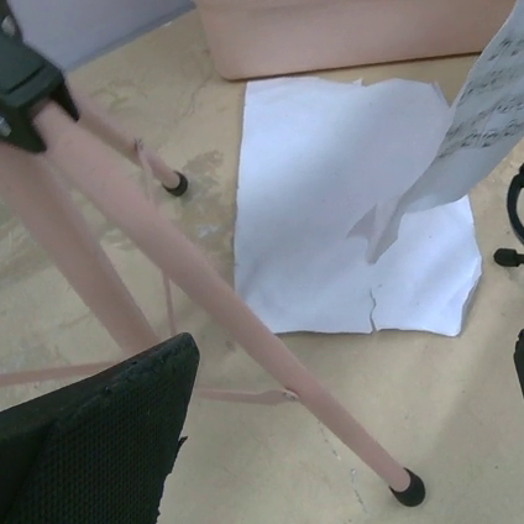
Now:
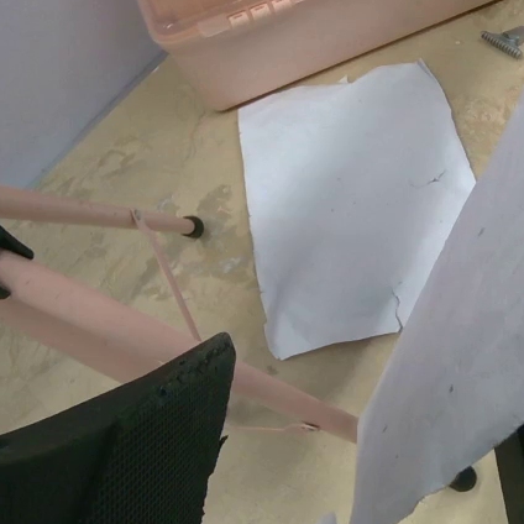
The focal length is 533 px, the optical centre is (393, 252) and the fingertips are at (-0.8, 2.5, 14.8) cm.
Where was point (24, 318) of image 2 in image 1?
[29, 195]
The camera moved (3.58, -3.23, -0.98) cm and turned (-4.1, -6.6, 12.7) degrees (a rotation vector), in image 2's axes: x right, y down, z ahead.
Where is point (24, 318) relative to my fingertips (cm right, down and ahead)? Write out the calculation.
In image 1: (29, 195)
Lens distortion: small
With the camera's turn undone = (29, 195) rotated by (4.1, 6.6, -12.7) degrees = (104, 232)
Parallax in y = 232 - 318 = -86 px
Pixels from centre = 232 - 252 = -20 px
Depth = (focal length · move down - pixels from centre · move ahead) / parallax = (533 · (-3.23) - (-20) · (-0.98)) / (-86) = (-1721.59 - 19.6) / (-86) = -1741.19 / (-86) = 20.2 cm
Right of the camera ≈ -14.2 cm
Down from the camera ≈ 2.5 cm
Offset = (right, down, depth) - fingertips = (-14.2, 2.5, 20.2) - (-0.8, 2.5, 14.8) = (-13.4, 0.0, 5.4) cm
Between the fingers? no
